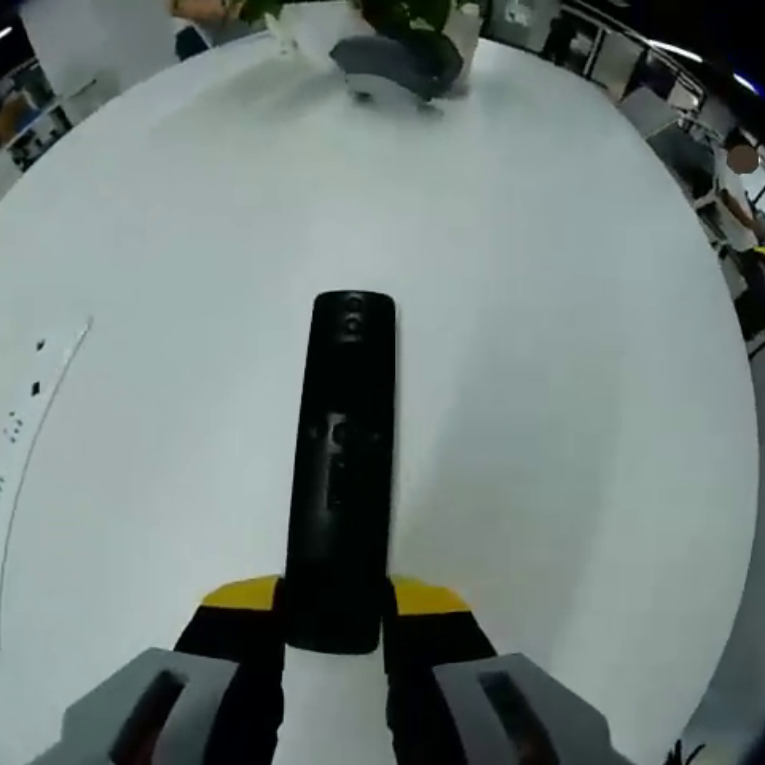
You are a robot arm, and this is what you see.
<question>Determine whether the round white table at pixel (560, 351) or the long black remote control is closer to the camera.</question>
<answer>The closer one is the long black remote control.</answer>
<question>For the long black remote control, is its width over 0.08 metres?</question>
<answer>no</answer>
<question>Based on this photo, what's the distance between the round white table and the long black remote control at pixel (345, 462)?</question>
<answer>They're about 0.138 metres apart.</answer>
